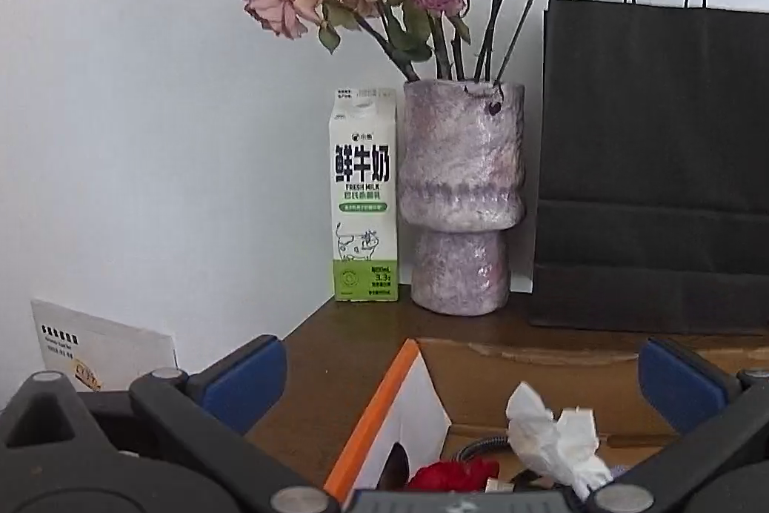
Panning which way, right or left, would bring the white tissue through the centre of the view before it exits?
right

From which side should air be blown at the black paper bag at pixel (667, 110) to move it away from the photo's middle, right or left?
left

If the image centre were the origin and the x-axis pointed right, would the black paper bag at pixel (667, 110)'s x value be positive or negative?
positive

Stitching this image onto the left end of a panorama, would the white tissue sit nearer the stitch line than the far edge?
yes

